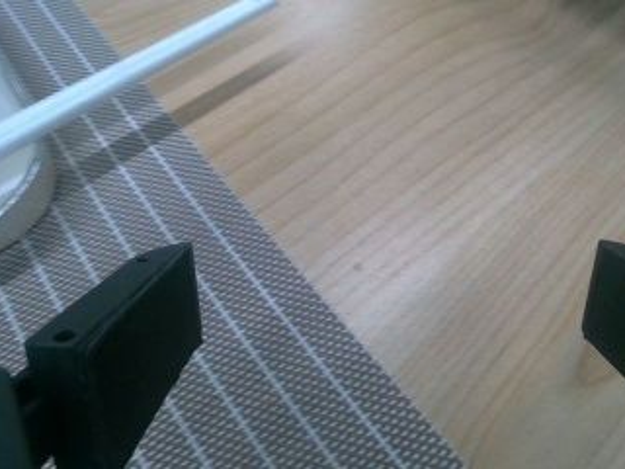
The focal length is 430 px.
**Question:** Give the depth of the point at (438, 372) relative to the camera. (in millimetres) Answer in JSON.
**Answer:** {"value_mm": 115}

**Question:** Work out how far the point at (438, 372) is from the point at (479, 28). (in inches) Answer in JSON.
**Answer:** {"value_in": 5.5}

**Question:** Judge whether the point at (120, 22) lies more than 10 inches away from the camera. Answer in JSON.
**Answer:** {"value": false}

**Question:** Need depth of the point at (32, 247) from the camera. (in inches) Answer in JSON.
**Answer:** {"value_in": 5.8}

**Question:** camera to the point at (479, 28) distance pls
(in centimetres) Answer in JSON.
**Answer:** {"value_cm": 17.0}

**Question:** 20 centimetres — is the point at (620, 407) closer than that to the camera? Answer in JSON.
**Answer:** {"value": true}

